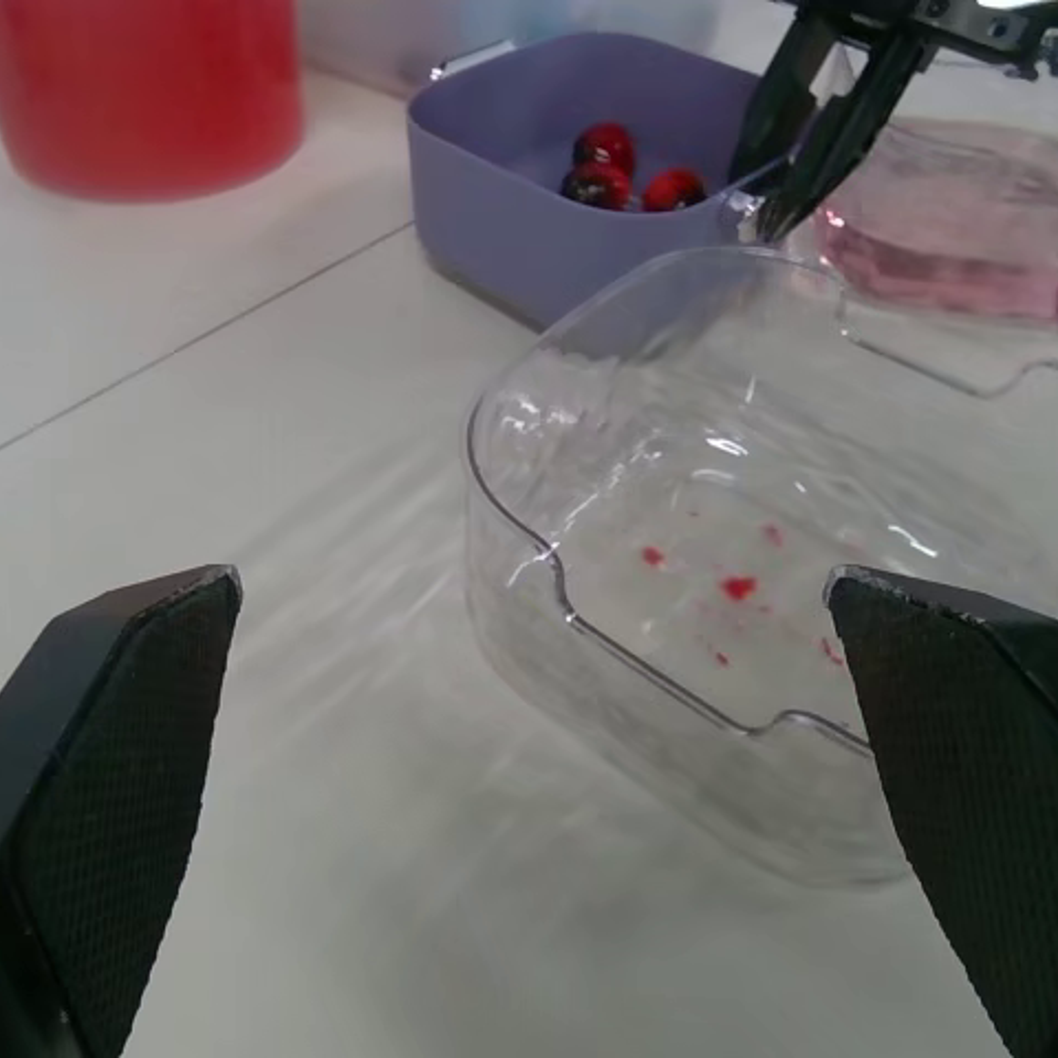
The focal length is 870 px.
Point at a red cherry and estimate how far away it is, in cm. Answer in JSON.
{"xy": [605, 144], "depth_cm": 41.4}
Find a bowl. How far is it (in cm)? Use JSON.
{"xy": [699, 446], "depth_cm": 31.4}
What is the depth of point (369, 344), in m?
0.355
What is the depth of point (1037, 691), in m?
0.067
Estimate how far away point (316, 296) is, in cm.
37.9
